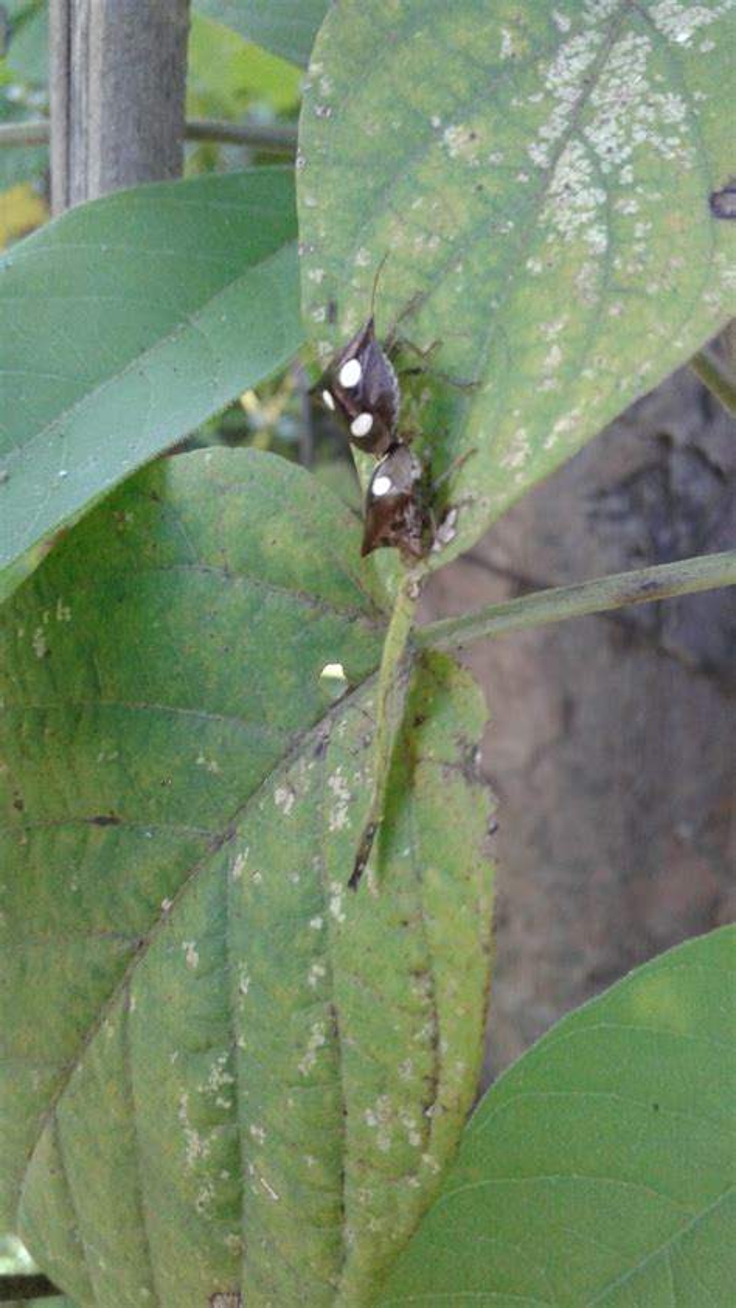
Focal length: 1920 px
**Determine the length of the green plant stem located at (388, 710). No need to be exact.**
34 millimetres

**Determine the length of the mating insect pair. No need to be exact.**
25 millimetres

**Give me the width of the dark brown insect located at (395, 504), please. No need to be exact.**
6 millimetres

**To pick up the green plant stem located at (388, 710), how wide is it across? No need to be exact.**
3 millimetres

